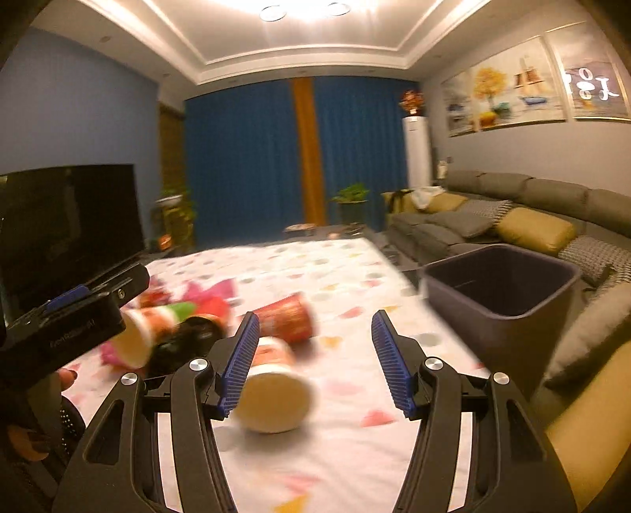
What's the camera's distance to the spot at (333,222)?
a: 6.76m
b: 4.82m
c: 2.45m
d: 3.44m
d
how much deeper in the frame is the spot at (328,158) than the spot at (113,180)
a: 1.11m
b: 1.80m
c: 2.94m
b
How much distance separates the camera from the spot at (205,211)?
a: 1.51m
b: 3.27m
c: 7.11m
b
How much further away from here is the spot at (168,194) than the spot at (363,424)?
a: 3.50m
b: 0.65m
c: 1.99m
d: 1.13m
c
